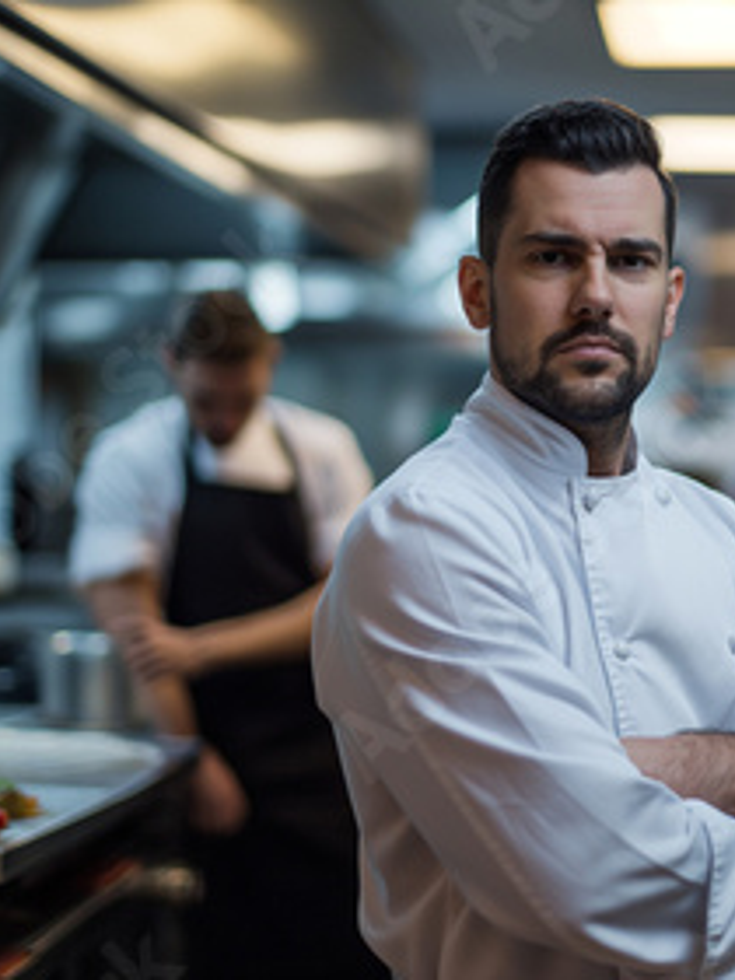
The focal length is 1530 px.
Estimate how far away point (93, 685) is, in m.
2.418
